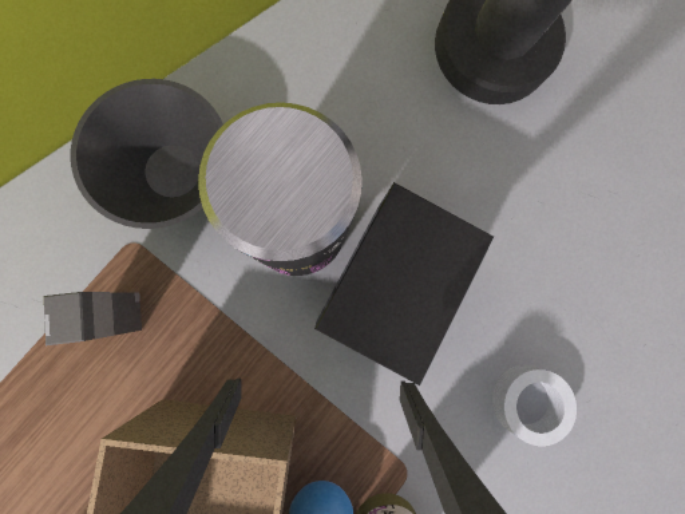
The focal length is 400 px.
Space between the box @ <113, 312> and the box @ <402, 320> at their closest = 11.6cm
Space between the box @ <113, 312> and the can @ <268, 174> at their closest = 8.1cm
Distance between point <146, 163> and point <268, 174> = 15.7cm
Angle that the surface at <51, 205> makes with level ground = 0°
